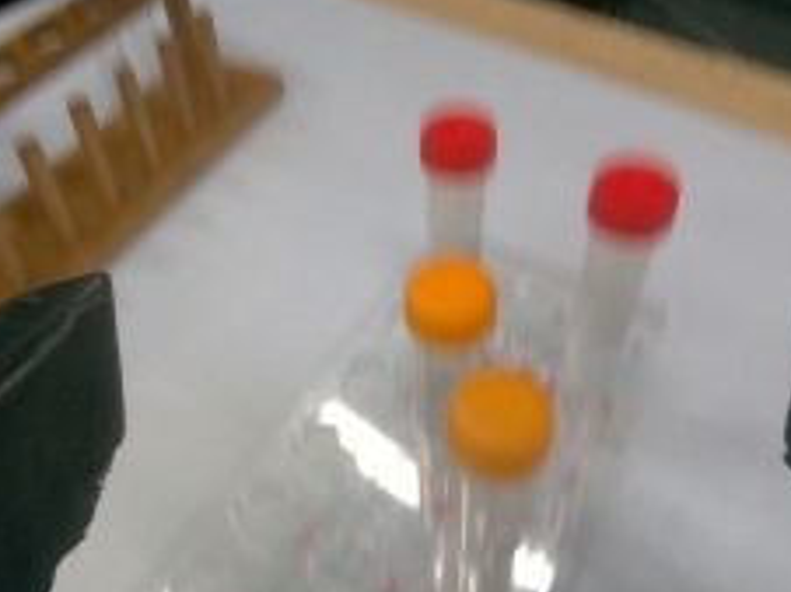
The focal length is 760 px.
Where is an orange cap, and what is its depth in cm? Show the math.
Location: (498, 401)
Opposite edges: (500, 369), (500, 478)
Size in pixels = 478 - 369 = 109 px
Real size: about 2.1 cm
Depth = focal length * real size / size in pixels = 760 * 2.1 / 109 = 14.6 cm
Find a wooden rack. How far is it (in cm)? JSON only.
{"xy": [47, 236], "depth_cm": 35.4}
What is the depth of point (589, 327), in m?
0.219
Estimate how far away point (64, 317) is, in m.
0.078
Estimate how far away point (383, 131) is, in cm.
42.3
